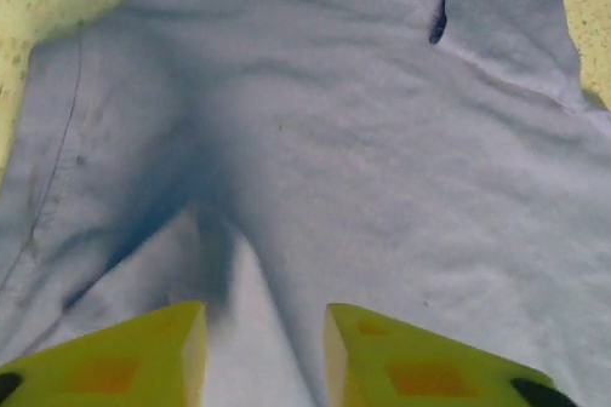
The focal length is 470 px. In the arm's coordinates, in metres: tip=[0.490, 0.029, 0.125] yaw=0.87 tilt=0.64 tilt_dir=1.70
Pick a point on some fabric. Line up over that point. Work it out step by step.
Fabric: pixel (267, 103)
Where the gripper would land: (145, 235)
Error right in the picture ≈ 0.053 m
Error up in the picture ≈ 0.055 m
Picture right, in the arm's axes = (cos(yaw), sin(yaw)) = (cos(0.87), sin(0.87)) = (0.645, 0.764)
Picture up, in the arm's axes = (-sin(yaw), cos(yaw)) = (-0.764, 0.645)
Move = error right × picture right + error up × picture up = 0.053 × (0.645, 0.764) + 0.055 × (-0.764, 0.645) = (-0.008, 0.076) m
Target = tip + move = (0.490, 0.029) + (-0.008, 0.076) = (0.482, 0.105) m
Length of the move = √((-0.008)² + 0.076²) = 0.076 m
Lined up before the move (within 0.02 m)? 0.076 ≥ 0.02, so no
